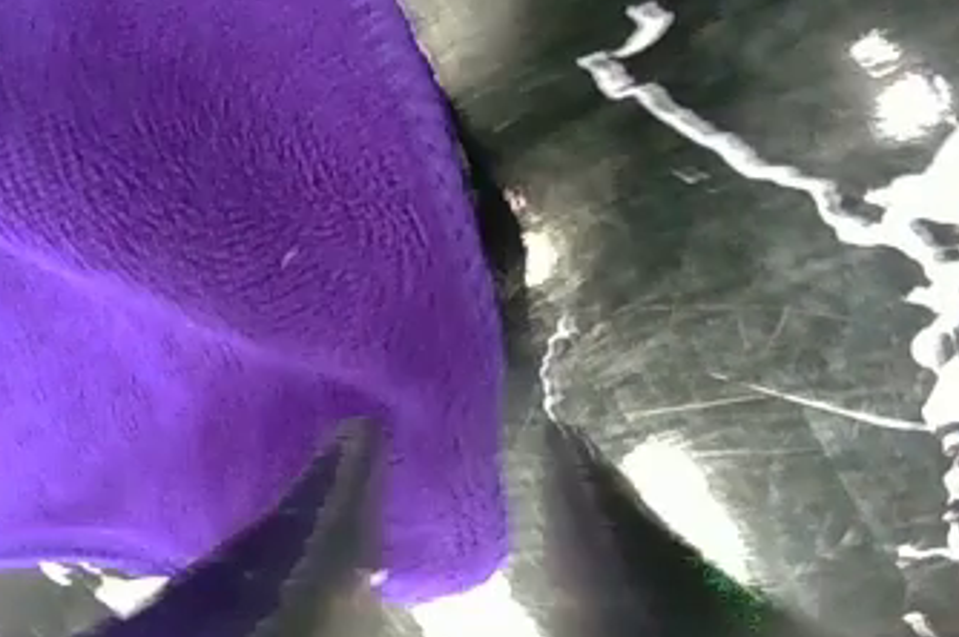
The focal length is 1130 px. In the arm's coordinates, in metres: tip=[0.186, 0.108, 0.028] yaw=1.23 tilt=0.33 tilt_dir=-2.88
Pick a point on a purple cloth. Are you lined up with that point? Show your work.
Purple cloth: at (7, 193)
Spot straight below the gripper: (478, 393)
Gap right in the image ≈ -0.063 m
Gap up in the image ≈ 0.029 m
Image right, in the arm's axes = (cos(yaw), sin(yaw)) = (cos(1.23), sin(1.23)) = (0.334, 0.942)
Image up, in the arm's axes = (-sin(yaw), cos(yaw)) = (-0.942, 0.334)
Move = gap right · image right + gap up · image up = -0.063 · (0.334, 0.942) + 0.029 · (-0.942, 0.334) = (-0.048, -0.050) m
Target = tip + move = (0.186, 0.108) + (-0.048, -0.050) = (0.138, 0.058) m
Distance to move = √((-0.048)² + (-0.050)²) = 0.069 m
Lined up (within 0.02 m)? 0.069 ≥ 0.02, so no
